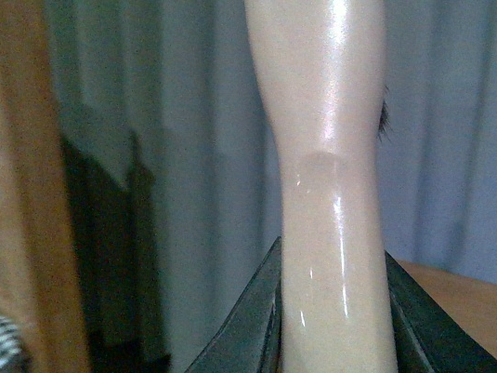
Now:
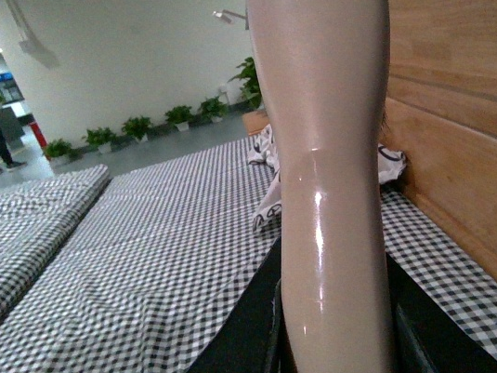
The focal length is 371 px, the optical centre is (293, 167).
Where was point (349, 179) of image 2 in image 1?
moved
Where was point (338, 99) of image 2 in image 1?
moved
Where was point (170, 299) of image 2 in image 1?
out of view
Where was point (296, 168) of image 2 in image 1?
moved
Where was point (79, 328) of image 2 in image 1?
out of view
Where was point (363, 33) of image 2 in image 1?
moved
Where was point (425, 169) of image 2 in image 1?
hidden
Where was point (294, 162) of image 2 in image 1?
moved
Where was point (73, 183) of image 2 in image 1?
out of view
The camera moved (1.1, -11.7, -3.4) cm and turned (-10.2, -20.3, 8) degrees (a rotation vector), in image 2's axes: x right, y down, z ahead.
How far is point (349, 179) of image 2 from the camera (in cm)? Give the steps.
In image 1: it moved, so can't triangulate
Depth by eye ~ 8.1 cm
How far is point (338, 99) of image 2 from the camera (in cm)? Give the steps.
In image 1: it moved, so can't triangulate
Depth by eye ~ 8.6 cm
